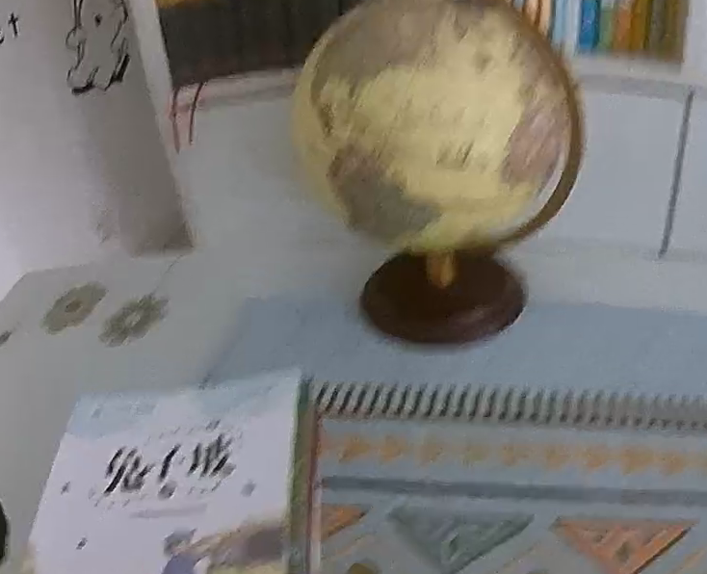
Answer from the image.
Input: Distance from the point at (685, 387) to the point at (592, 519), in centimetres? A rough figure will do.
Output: 14 cm
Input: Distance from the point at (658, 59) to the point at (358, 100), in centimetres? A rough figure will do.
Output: 29 cm
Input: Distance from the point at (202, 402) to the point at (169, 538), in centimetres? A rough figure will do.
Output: 10 cm
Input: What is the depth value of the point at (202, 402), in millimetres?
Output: 365 mm
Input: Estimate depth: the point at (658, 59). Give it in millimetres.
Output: 450 mm
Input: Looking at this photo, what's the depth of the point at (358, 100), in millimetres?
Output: 337 mm
